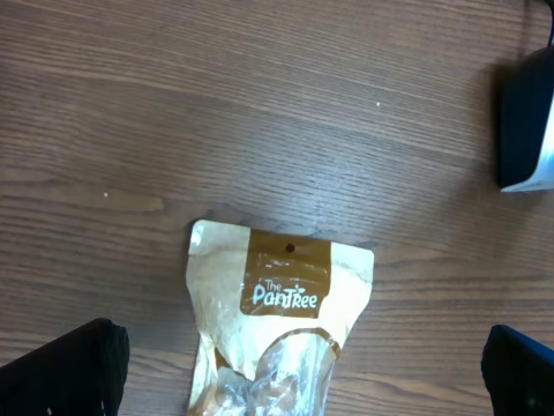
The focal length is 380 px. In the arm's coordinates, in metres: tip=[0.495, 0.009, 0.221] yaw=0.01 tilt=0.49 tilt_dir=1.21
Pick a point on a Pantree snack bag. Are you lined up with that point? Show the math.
Pantree snack bag: at (281, 287)
Where the gripper would land: (250, 250)
Offset right in the image: about 0.023 m
Offset up in the image: about -0.027 m
Image right, in the arm's axes = (cos(yaw), sin(yaw)) = (cos(0.01), sin(0.01)) = (1.000, 0.010)
Image up, in the arm's axes = (-sin(yaw), cos(yaw)) = (-0.010, 1.000)
Move = offset right * image right + offset up * image up = 0.023 * (1.000, 0.010) + (-0.027) * (-0.010, 1.000) = (0.023, -0.027) m
New position = tip + move = (0.495, 0.009) + (0.023, -0.027) = (0.518, -0.018) m
Length of the move = sqrt(0.023^2 + (-0.027)^2) = 0.035 m
Lined up (within 0.02 m)? 0.035 >= 0.02, so no
